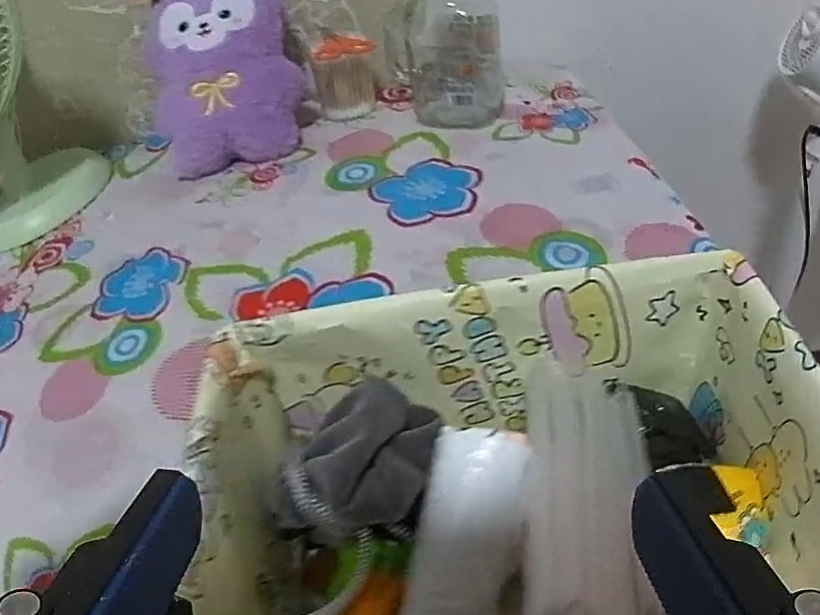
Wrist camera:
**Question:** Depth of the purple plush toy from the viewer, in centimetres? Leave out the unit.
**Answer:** 48.7

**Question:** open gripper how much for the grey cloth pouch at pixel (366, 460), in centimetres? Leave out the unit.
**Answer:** 3.8

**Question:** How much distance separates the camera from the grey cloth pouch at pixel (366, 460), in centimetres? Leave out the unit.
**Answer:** 18.0

